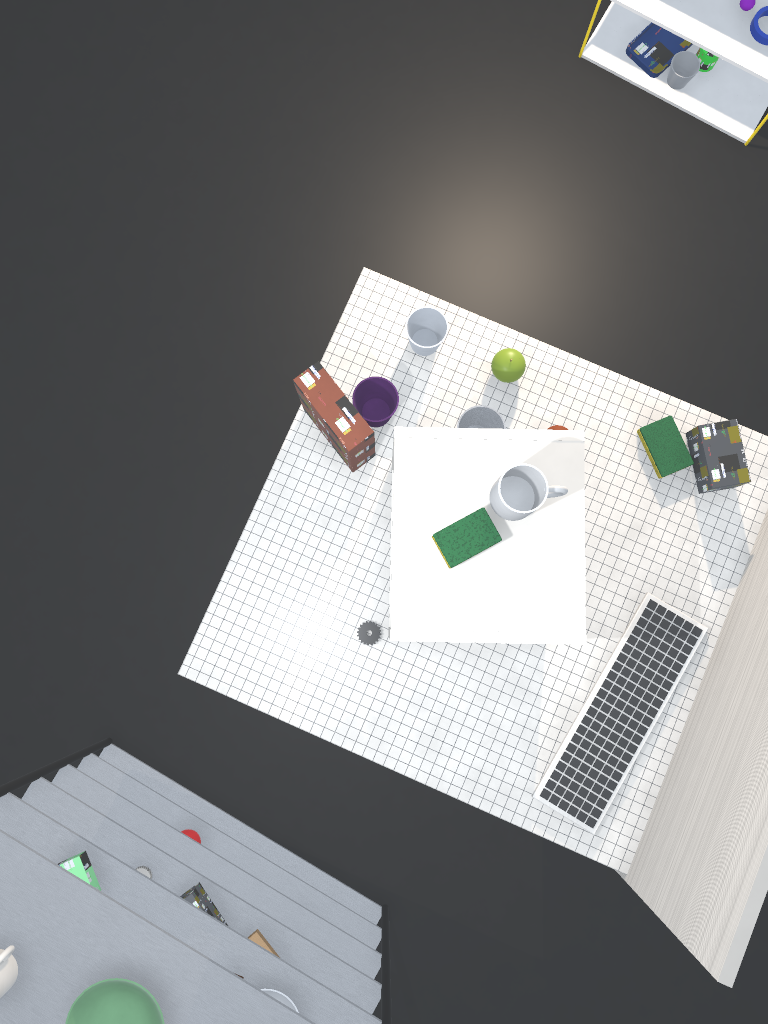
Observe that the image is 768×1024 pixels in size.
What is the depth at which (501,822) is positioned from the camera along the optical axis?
2.35 m

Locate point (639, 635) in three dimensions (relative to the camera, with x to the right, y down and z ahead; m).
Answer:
(0.474, 0.229, 1.592)

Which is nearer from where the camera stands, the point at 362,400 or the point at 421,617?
the point at 421,617

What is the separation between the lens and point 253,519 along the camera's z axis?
1633mm

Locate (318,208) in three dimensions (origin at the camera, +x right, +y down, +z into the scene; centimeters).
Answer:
(-19.5, -90.3, 255.5)

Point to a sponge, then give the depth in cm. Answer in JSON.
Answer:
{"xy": [665, 447], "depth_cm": 162.6}

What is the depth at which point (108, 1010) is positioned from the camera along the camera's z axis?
1.50 metres

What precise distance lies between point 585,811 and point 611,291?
1.57m

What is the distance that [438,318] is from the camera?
5.296ft

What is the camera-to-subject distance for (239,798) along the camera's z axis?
2351 millimetres

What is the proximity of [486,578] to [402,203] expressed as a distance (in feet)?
5.31

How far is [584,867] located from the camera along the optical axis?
2332 millimetres

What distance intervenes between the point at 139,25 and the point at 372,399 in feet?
5.75

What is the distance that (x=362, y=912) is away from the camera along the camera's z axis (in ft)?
7.57

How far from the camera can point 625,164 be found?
8.447 ft

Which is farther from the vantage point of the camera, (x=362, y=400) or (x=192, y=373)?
(x=192, y=373)

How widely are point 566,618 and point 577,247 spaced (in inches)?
62.59

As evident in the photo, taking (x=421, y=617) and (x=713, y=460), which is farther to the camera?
(x=713, y=460)
